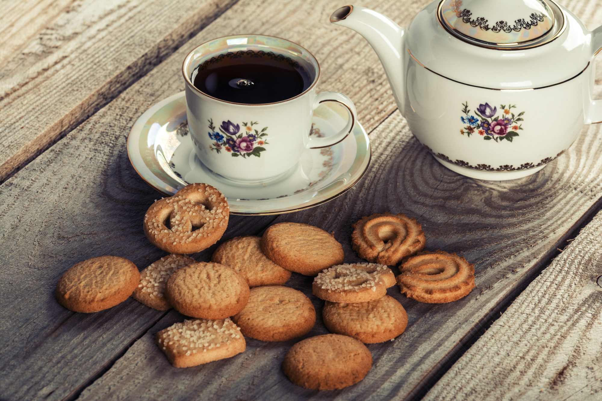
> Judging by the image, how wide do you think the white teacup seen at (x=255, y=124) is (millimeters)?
91 mm
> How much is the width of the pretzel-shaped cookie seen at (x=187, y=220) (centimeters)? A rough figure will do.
5 cm
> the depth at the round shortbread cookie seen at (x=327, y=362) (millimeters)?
466 mm
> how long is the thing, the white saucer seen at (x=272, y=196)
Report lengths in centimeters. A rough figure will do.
15 cm
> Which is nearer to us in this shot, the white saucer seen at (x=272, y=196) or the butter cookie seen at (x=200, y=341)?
The butter cookie
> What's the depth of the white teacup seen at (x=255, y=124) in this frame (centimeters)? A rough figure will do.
53 cm
